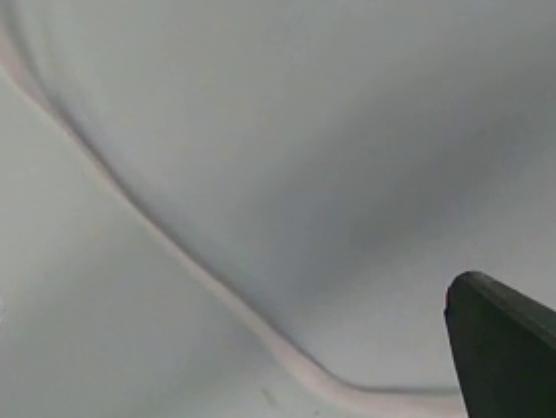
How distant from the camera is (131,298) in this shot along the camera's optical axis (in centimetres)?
30.3

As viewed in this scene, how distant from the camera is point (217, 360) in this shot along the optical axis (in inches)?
11.93

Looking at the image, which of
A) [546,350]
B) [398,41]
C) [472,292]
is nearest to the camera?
[546,350]

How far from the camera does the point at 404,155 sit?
0.287 m

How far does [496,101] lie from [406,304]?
0.080 metres

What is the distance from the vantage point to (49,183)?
11.83 inches

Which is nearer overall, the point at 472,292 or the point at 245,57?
the point at 472,292

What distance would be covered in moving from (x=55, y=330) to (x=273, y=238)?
9.6 cm

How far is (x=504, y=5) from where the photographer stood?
0.912 feet

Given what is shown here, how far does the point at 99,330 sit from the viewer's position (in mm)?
306

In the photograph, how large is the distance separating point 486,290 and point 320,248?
0.160 metres

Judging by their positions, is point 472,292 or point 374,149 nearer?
point 472,292

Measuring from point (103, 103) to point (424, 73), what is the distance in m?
0.119

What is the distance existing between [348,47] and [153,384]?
0.488 ft

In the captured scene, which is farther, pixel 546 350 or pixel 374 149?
pixel 374 149

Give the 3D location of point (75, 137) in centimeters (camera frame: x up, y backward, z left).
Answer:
(2.7, -29.3, 7.7)

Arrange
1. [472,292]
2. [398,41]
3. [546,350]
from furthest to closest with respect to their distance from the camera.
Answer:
1. [398,41]
2. [472,292]
3. [546,350]

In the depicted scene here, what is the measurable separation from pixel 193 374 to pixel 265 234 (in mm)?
62

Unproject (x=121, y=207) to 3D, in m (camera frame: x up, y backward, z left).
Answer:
(0.000, -0.299, 0.061)

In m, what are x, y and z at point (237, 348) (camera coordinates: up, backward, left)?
(-0.053, -0.302, 0.016)

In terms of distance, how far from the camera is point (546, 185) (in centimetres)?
28.4

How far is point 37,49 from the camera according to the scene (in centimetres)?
29.4

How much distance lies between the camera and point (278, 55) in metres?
0.287
